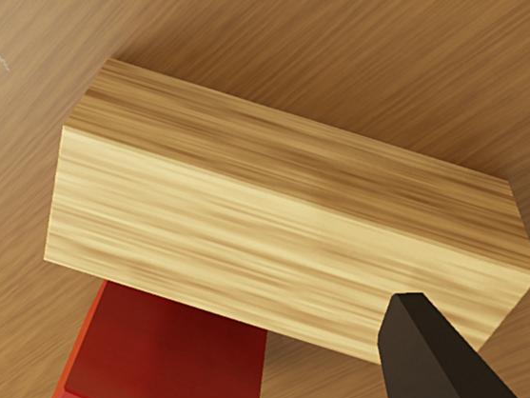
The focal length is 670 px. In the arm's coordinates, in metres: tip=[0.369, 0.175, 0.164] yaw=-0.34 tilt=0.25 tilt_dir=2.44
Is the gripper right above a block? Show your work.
Block: at (277, 215)
Going straight down, the gripper lands at: (235, 44)
Gap right in the image: about 0.018 m
Gap up in the image: about -0.025 m
Image right, in the arm's axes = (cos(yaw), sin(yaw)) = (cos(-0.34), sin(-0.34)) = (0.943, -0.333)
Image up, in the arm's axes = (-sin(yaw), cos(yaw)) = (0.333, 0.943)
Move = gap right * image right + gap up * image up = 0.018 * (0.943, -0.333) + (-0.025) * (0.333, 0.943) = (0.009, -0.030) m
New position = tip + move = (0.369, 0.175) + (0.009, -0.030) = (0.378, 0.145) m
Distance to move = sqrt(0.009^2 + (-0.030)^2) = 0.031 m
Lined up (within 0.02 m)? 0.031 >= 0.02, so no
